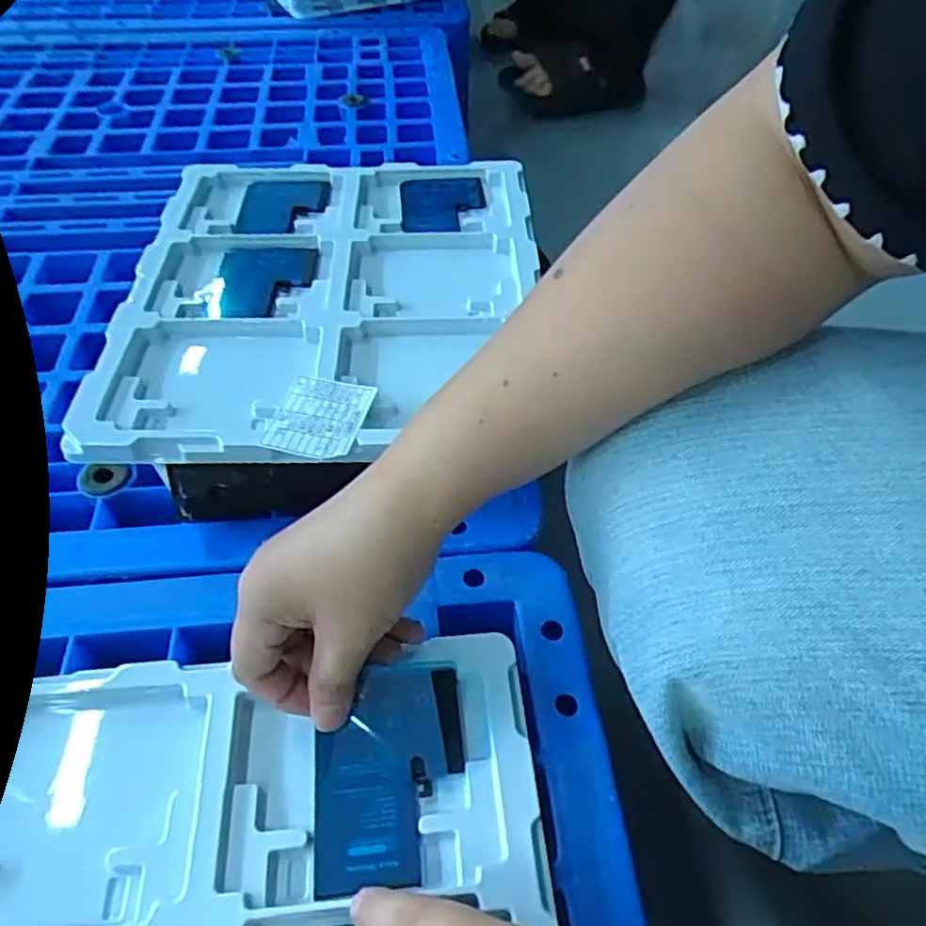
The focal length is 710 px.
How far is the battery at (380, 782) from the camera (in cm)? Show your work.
Endpoints: (390, 666), (387, 887)
Physical span ≈ 9.9 cm
Span in the image = √((390 - 387)² + (887 - 666)²) = 221 px
Distance = focal length × physical span / span in the image = 710 × 9.9 / 221 = 31.8 cm
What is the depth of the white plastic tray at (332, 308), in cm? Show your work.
Endpoints: (65, 456), (519, 164)
Physical span ≈ 37.3 cm
Span in the image = √((519 - 65)² + (456 - 164)²) = 540 px
Distance = focal length × physical span / span in the image = 710 × 37.3 / 540 = 49.0 cm
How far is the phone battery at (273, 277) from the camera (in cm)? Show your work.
Endpoints: (218, 275), (315, 275)
Physical span ≈ 6.8 cm
Span in the image = 315 - 218 = 97 px
Distance = focal length × physical span / span in the image = 710 × 6.8 / 97 = 49.8 cm
